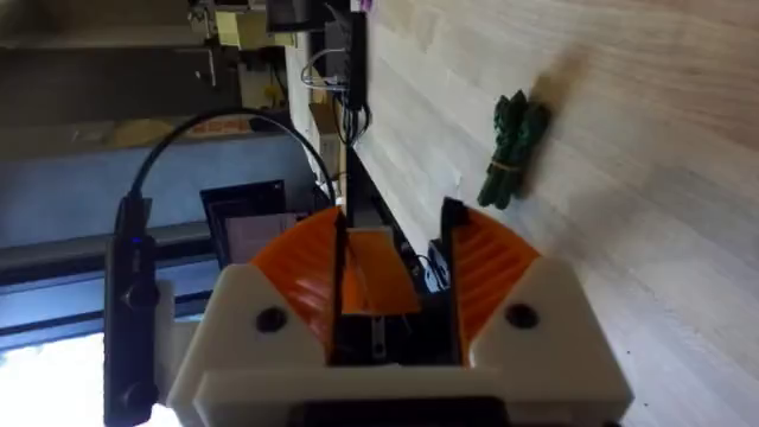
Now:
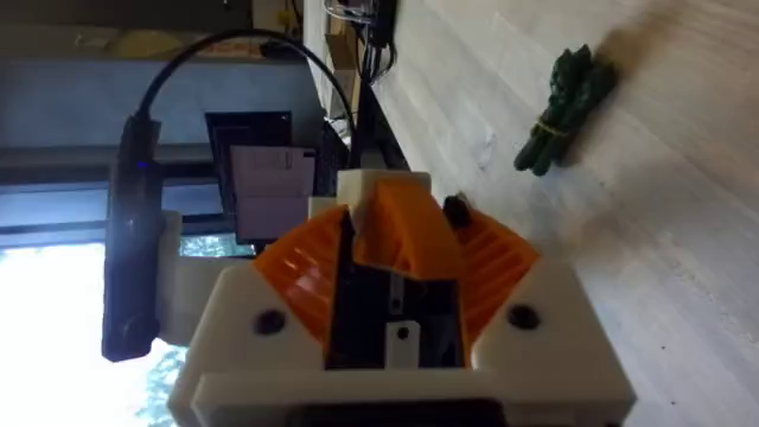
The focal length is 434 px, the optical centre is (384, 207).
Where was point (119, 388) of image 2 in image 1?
out of view
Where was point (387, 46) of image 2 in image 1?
[362, 109]
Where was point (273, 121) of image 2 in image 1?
[266, 191]
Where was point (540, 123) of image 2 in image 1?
[493, 162]
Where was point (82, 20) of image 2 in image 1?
[78, 118]
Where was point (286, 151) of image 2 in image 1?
[280, 217]
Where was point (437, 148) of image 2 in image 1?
[415, 197]
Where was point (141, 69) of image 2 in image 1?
[136, 155]
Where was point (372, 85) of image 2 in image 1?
[354, 146]
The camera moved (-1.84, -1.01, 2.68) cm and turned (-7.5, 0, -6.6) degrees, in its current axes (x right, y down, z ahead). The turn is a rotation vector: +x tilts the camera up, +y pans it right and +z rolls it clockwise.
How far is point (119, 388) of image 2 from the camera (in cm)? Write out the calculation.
In image 1: out of view, so can't triangulate
Depth ≈ 268.1 cm
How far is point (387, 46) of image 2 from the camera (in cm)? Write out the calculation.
In image 1: (362, 109)
Lens distortion: small
Without the rotation = (362, 109) rotated by (7.5, 0, 6.6) degrees = (376, 45)
Parallax in x = 376 - 387 = -11 px
Pixels from centre = 376 - 384 = -8 px
Depth = (focal length × move right - pixels from centre × move ahead) / parallax = (434 × (-1.84) - (-8) × 2.68) / (-11) = (-798.56 - (-21.44)) / (-11) = -777.12 / (-11) = 70.6 cm
